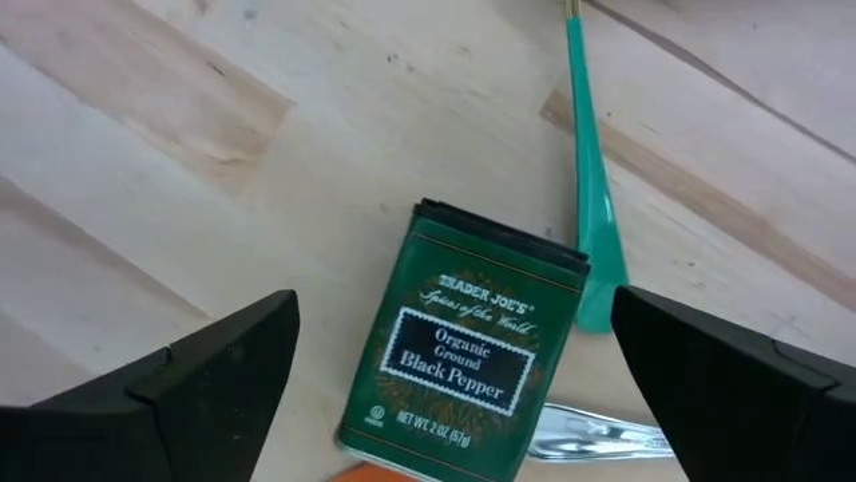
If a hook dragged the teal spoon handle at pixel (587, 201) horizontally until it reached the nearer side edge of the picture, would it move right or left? Right.
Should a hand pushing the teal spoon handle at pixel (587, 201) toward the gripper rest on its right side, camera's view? Yes.
